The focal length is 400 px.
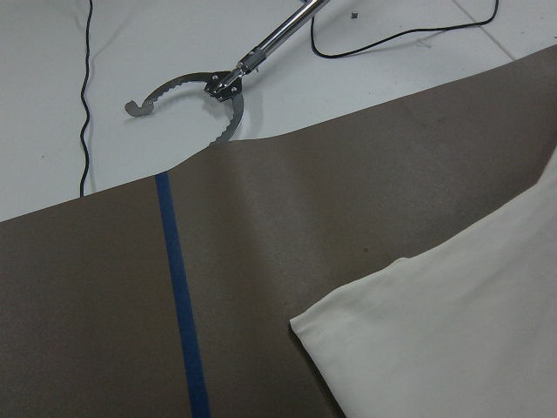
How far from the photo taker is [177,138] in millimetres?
482

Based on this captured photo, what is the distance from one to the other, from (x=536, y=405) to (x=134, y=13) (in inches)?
27.72

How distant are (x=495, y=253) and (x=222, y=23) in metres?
0.513

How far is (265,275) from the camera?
0.849 ft

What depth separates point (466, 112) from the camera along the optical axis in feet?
1.017

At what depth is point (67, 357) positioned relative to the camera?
24.7 cm

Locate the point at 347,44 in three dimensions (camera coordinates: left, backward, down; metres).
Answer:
(-0.091, -0.535, -0.220)

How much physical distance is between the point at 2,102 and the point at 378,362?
60.7 cm

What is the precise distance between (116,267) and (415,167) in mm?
220

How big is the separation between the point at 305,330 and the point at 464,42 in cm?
44.9

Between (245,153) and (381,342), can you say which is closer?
(381,342)

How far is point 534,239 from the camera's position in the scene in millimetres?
249

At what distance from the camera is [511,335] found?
0.724 feet

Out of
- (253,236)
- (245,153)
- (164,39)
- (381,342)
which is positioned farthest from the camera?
(164,39)

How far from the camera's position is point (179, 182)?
1.012ft

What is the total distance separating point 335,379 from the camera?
0.722 ft

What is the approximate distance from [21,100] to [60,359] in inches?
18.04

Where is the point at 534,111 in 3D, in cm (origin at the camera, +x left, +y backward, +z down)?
(-19.2, -30.2, -7.5)

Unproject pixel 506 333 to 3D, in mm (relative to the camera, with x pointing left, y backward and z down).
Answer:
(-125, -222, 67)

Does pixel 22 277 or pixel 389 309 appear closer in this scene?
pixel 389 309

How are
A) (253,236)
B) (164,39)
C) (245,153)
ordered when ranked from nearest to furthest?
1. (253,236)
2. (245,153)
3. (164,39)

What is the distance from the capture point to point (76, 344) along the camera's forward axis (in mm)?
251

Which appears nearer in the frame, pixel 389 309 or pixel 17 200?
pixel 389 309
